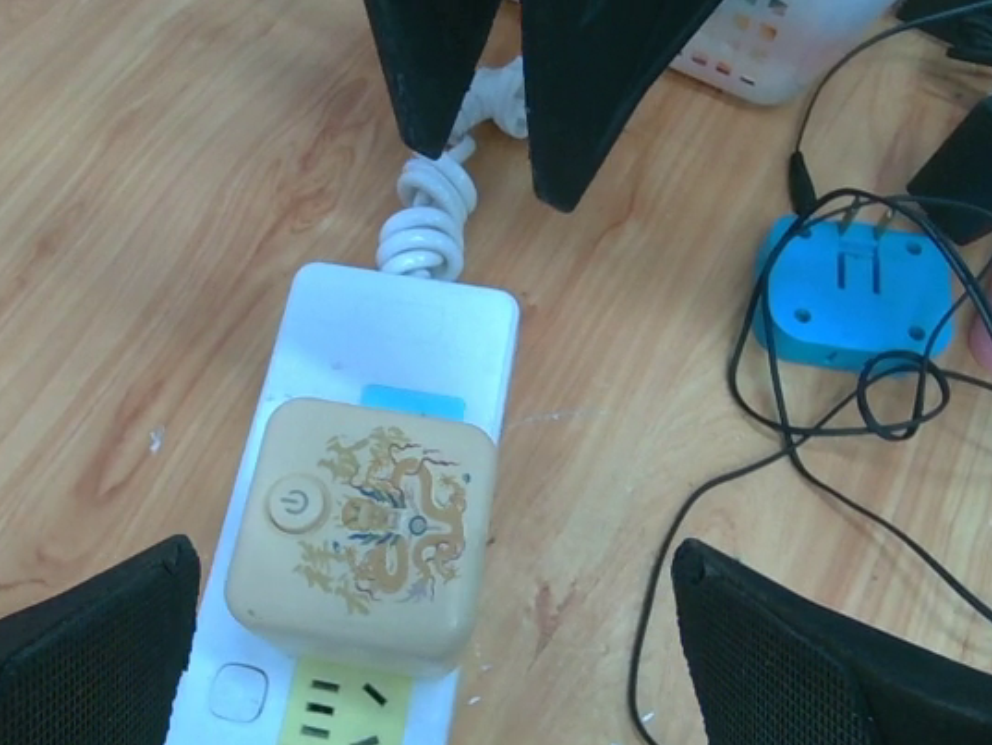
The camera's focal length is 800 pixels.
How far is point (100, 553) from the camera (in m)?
0.27
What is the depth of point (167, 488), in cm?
27.9
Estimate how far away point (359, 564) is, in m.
0.18
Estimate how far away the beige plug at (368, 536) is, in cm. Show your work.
True size ≈ 5.5 cm
Edge pixels: (243, 514), (483, 557)
Size in the image = √((483 − 243)² + (557 − 514)²) = 244 px
Depth = focal length × true size / size in the image = 800 × 5.5 / 244 = 18.0 cm
